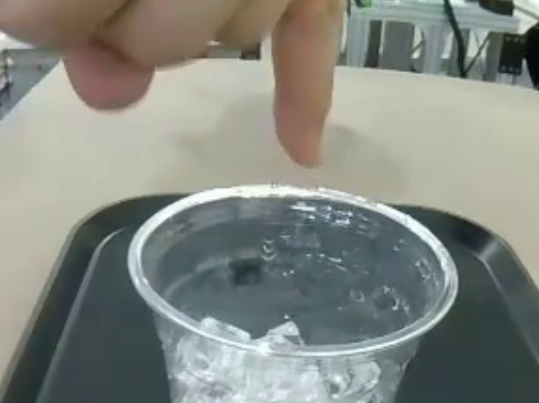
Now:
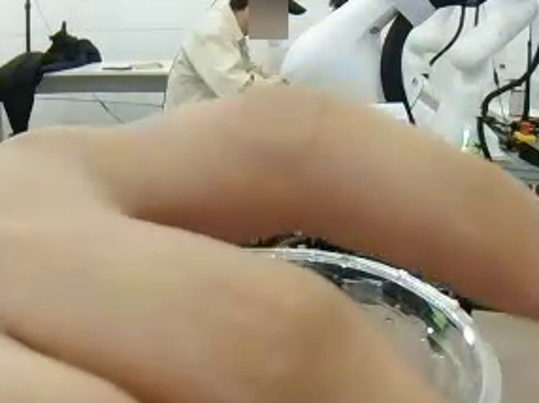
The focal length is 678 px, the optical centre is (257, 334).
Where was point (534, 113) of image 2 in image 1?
out of view
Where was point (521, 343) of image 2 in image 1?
[464, 96]
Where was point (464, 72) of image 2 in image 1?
out of view
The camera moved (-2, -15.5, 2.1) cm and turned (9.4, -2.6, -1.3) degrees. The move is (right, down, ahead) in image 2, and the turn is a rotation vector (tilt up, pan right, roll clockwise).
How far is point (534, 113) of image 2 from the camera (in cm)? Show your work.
Match in image 1: out of view, so can't triangulate
Depth ≈ 238.0 cm
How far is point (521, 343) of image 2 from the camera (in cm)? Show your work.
Match in image 1: (464, 96)
Lens distortion: too large to triangulate
Depth ≈ 71.8 cm
